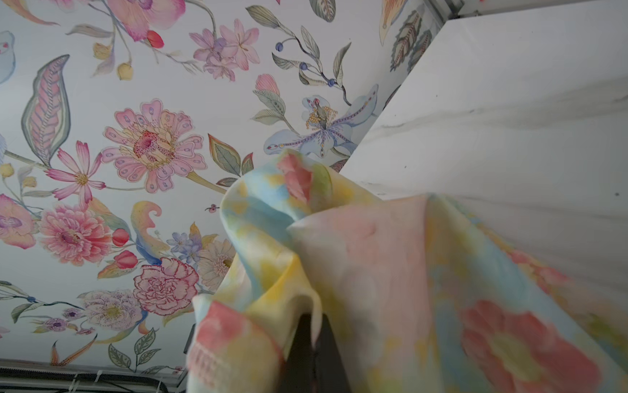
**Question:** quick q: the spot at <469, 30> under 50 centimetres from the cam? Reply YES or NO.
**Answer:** YES.

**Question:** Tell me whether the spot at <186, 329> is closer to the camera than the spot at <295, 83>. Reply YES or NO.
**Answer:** NO.

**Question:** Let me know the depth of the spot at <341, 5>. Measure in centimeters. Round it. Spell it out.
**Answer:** Thirty-nine centimetres.

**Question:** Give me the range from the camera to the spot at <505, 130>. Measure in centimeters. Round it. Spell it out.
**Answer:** Twenty-four centimetres.

